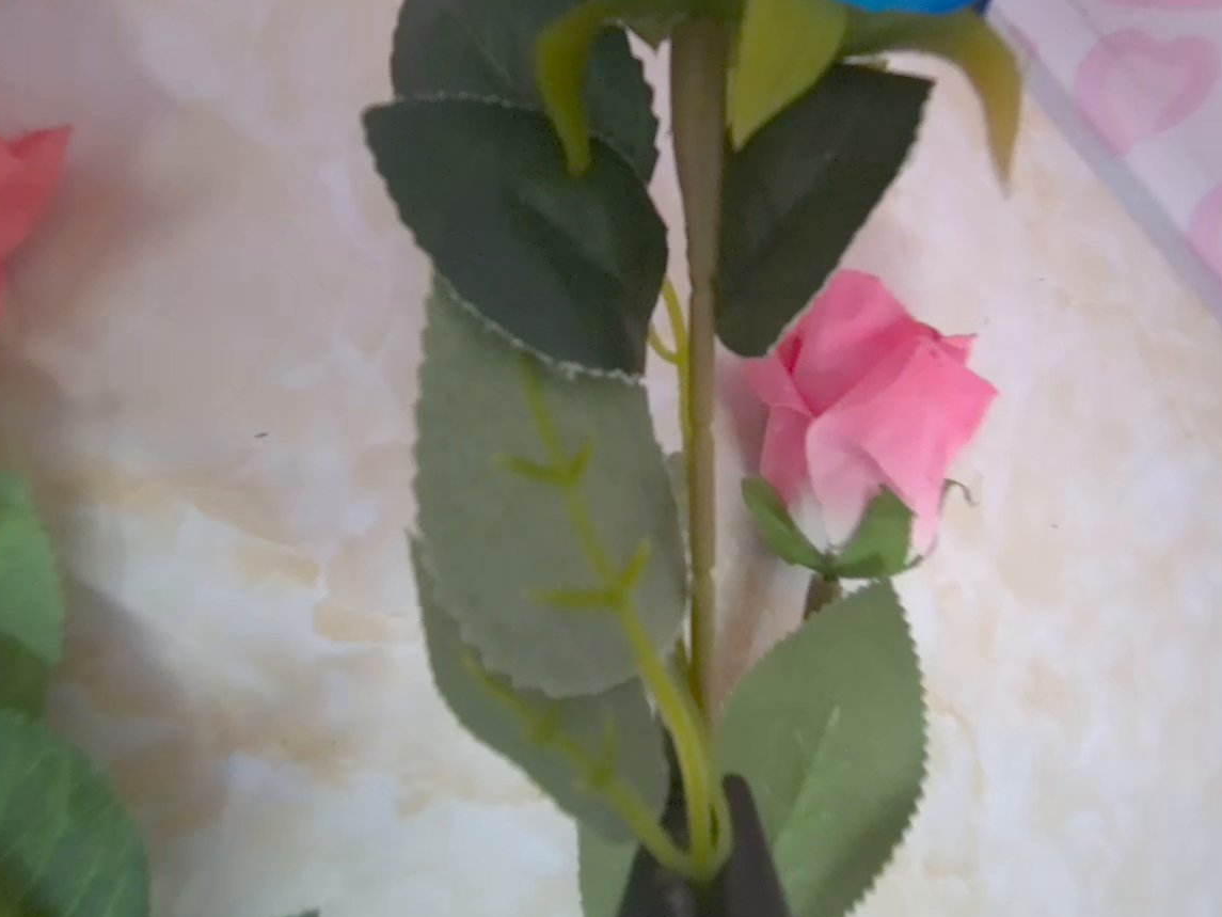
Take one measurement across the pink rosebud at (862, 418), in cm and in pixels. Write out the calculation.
Real size ≈ 4.7 cm
Opposite edges: (798, 519), (924, 325)
Size in the image = sqrt((924 - 798)^2 + (519 - 325)^2) = 231 px
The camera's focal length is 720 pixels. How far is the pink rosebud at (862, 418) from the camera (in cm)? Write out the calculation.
Depth = focal length * real size / size in the image = 720 * 4.7 / 231 = 14.6 cm
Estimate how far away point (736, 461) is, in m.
0.177
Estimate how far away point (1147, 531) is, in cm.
23.5
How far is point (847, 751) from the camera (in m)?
0.145
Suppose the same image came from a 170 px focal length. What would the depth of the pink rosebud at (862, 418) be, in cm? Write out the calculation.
Depth = focal length * real size / size in the image = 170 * 4.7 / 231 = 3.5 cm
